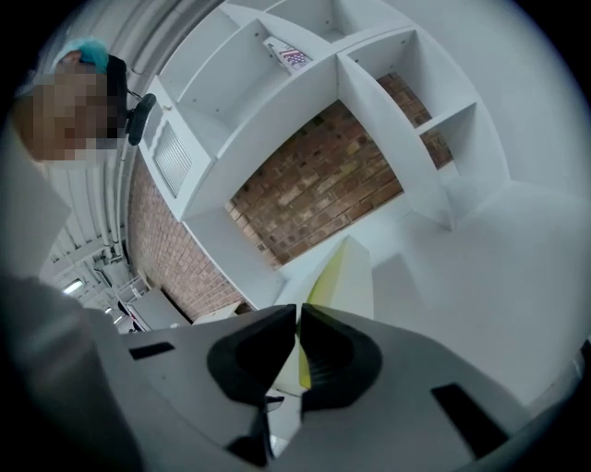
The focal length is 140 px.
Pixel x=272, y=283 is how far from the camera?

25.7 inches

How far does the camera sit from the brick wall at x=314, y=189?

23.1 inches

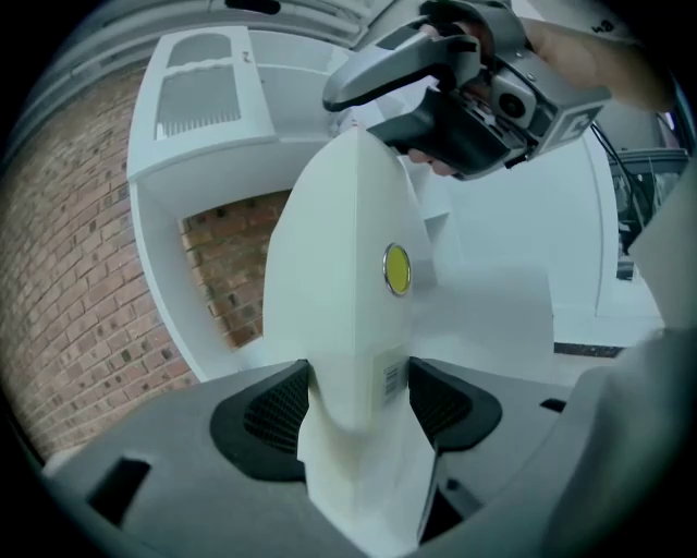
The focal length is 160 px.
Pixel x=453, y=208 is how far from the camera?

26.6 inches

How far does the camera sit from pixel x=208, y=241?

16.7 inches

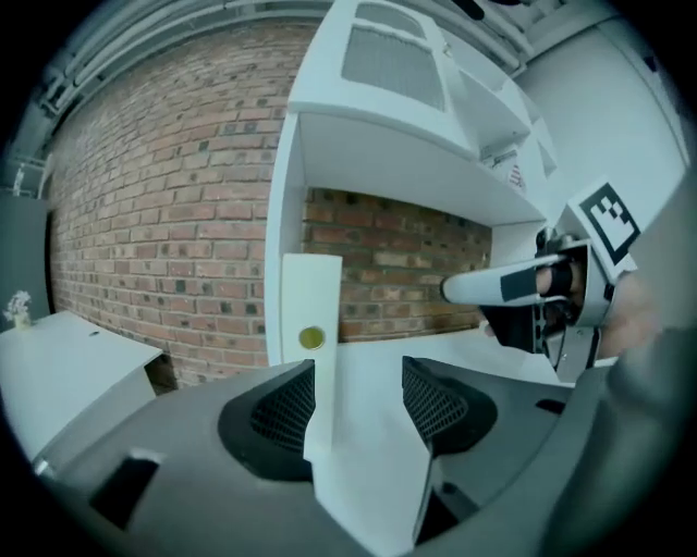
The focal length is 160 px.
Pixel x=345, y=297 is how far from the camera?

20.1 inches

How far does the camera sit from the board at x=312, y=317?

7.4 inches

